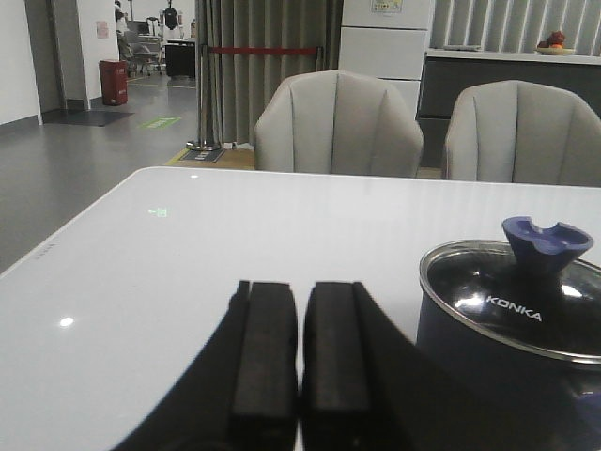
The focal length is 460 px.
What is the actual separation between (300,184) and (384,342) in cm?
76.9

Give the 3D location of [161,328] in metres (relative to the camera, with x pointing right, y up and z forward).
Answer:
(-0.133, -0.117, 0.437)

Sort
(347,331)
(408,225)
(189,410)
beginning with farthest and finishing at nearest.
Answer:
(408,225), (347,331), (189,410)

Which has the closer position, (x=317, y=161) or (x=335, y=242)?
(x=335, y=242)

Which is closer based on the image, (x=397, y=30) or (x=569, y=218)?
(x=569, y=218)

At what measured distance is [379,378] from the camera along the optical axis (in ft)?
0.252

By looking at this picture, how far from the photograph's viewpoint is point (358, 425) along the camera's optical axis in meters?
0.077

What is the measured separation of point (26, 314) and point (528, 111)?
1331 millimetres

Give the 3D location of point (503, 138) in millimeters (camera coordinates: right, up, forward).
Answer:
(585, 191, 1339)

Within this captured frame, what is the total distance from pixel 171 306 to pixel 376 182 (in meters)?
0.517

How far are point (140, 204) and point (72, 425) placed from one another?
43.7 centimetres

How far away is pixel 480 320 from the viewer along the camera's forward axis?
1.027ft

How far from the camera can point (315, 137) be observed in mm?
1363

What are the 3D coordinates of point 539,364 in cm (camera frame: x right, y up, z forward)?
(14.8, -9.9, 28.8)

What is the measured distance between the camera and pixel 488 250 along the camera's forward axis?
0.419m

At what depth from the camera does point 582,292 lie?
0.342 metres

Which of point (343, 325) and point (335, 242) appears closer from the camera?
point (343, 325)

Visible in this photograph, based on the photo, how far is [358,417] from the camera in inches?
3.02

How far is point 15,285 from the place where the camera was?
19.16 inches

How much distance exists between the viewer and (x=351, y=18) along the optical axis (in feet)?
9.841

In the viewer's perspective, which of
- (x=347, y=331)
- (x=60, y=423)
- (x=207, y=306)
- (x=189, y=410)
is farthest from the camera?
(x=207, y=306)

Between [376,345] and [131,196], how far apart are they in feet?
2.398
